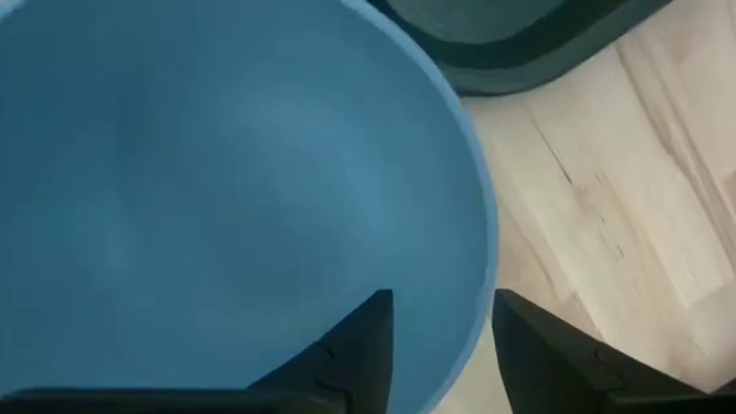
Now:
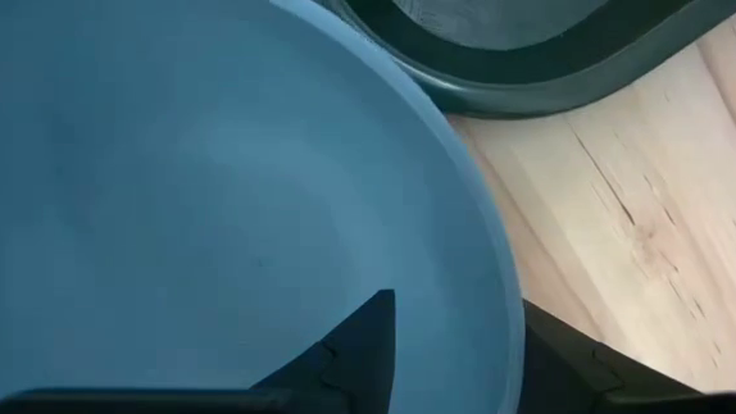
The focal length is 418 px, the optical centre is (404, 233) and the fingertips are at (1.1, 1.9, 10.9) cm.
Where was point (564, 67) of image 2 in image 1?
[519, 58]
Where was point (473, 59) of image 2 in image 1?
[452, 49]
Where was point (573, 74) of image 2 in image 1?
[526, 64]
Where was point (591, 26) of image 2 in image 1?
[539, 29]
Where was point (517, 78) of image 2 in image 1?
[485, 64]
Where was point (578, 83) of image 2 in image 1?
[530, 71]
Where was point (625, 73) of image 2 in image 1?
[563, 65]
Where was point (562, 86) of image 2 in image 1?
[518, 72]
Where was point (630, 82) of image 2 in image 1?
[567, 71]
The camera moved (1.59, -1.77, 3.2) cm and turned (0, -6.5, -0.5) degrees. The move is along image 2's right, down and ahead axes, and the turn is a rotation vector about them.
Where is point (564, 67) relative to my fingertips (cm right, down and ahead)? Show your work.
Same point in image 1: (519, 58)
Lens distortion: small
Corrected for the turn = (519, 58) rotated by (0, 6.5, 0.5) degrees = (574, 52)
Disparity in y = 52 - 67 = -15 px
Pixels from centre = 52 - 233 = -181 px
Depth = (focal length * move down - pixels from centre * move ahead) / disparity = (418 * (-1.77) - (-181) * 3.2) / (-15) = (-739.86 - (-579.2)) / (-15) = -160.66 / (-15) = 10.7 cm
Right of the camera = (x - centre x) * depth / focal length = (564 - 404) * 10.7 / 418 = 4.1 cm
Down from the camera = (y - centre y) * depth / focal length = (67 - 233) * 10.7 / 418 = -4.2 cm
Offset = (right, down, depth) - fingertips = (4.1, -4.2, 10.7) - (1.1, 1.9, 10.9) = (3.0, -6.1, -0.2) cm
Between the fingers? no
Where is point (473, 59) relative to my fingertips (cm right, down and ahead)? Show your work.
Same point in image 1: (452, 49)
Lens distortion: small
Corrected for the turn = (452, 49) rotated by (0, 6.5, 0.5) degrees = (503, 46)
Disparity in x = 503 - 473 = 30 px
Pixels from centre = 503 - 404 = 99 px
Depth = (focal length * move right - pixels from centre * move ahead) / disparity = (418 * 1.59 - 99 * 3.2) / 30 = (664.62 - 316.8) / 30 = 347.82 / 30 = 11.6 cm
Right of the camera = (x - centre x) * depth / focal length = (473 - 404) * 11.6 / 418 = 1.9 cm
Down from the camera = (y - centre y) * depth / focal length = (59 - 233) * 11.6 / 418 = -4.8 cm
Offset = (right, down, depth) - fingertips = (1.9, -4.8, 11.6) - (1.1, 1.9, 10.9) = (0.8, -6.7, 0.7) cm
Between the fingers? no
